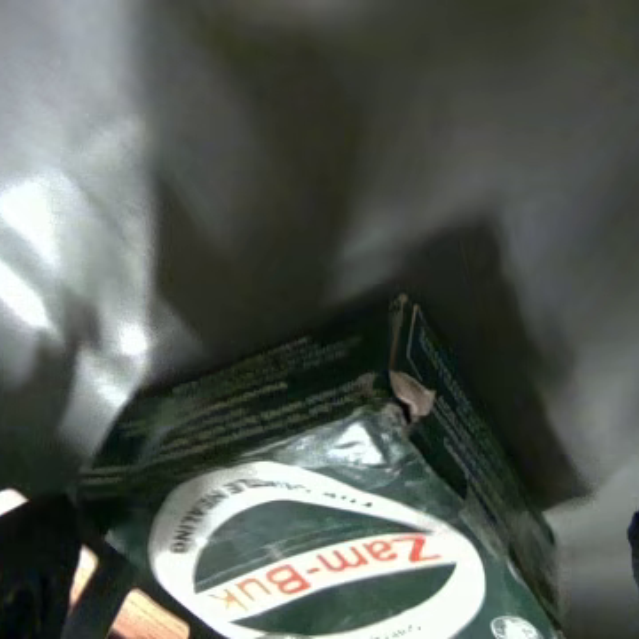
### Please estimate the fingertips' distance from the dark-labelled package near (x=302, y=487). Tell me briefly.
Distance from the claw tips to the dark-labelled package near (x=302, y=487) is estimated at 16 millimetres.

